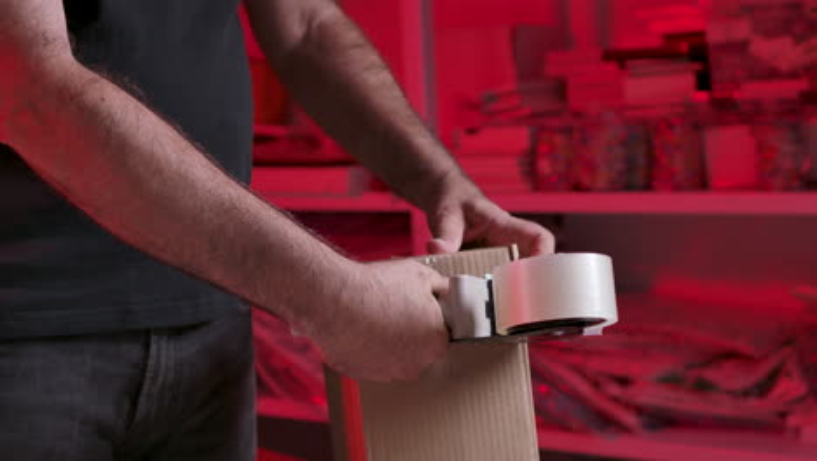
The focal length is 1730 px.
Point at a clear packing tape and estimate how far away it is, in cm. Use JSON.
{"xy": [535, 299], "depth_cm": 151.2}
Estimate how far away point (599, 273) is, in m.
1.52
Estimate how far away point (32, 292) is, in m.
1.75
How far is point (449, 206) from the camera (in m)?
1.87
